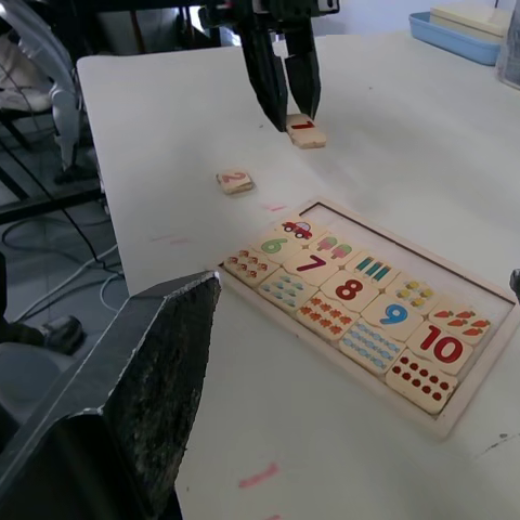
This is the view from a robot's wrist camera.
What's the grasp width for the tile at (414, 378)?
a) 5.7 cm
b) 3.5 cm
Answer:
b
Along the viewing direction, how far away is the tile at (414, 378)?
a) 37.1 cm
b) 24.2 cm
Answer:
b
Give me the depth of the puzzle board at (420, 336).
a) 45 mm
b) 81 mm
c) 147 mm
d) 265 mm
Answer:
d
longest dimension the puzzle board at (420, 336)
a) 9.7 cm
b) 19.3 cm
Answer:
b
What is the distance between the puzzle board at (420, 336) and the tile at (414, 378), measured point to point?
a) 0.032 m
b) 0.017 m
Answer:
a
